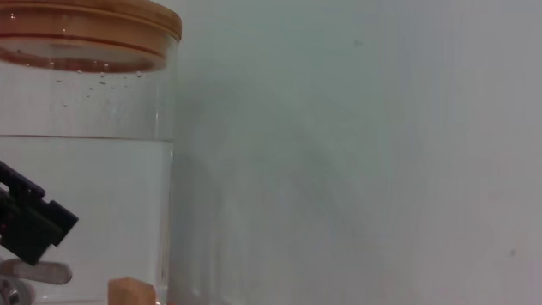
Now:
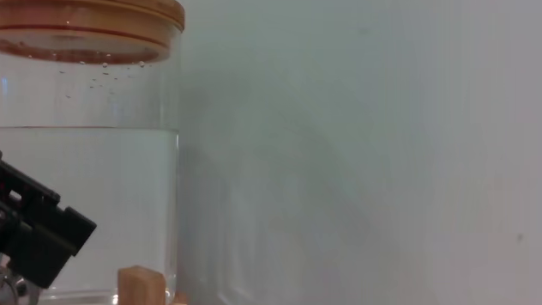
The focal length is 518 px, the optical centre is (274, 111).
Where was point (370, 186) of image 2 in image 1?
[364, 200]
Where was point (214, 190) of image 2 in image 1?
[208, 200]
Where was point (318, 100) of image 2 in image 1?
[314, 113]
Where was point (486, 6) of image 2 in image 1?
[482, 24]
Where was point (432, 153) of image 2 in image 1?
[426, 168]
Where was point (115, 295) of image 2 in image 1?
out of view
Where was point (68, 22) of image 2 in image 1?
[65, 31]
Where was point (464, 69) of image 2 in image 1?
[459, 85]
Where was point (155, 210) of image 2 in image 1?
[148, 221]
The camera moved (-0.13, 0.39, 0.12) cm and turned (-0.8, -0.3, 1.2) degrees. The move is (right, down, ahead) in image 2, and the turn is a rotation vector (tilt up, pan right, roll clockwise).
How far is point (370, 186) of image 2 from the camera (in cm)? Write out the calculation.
In image 1: (364, 200)
Lens distortion: small
Corrected for the turn = (364, 200) rotated by (0.8, 0.3, -1.2) degrees = (368, 191)
Disparity in y = 191 - 186 = 5 px, too small to triangulate
Estimated depth ≈ 40.2 cm
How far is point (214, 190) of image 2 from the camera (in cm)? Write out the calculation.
In image 1: (208, 200)
Lens distortion: small
Corrected for the turn = (208, 200) rotated by (0.8, 0.3, -1.2) degrees = (213, 194)
Disparity in y = 194 - 190 = 4 px, too small to triangulate
Estimated depth ≈ 47.0 cm
